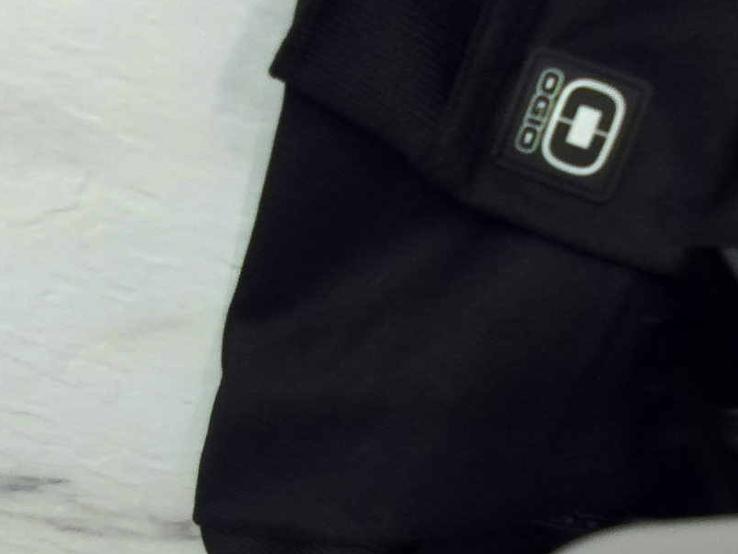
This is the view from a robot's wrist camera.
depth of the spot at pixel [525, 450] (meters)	0.172
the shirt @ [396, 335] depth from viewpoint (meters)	0.178
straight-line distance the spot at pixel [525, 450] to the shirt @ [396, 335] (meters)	0.031
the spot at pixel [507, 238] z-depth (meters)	0.174
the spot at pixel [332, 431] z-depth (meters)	0.179
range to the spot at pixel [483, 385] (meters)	0.171
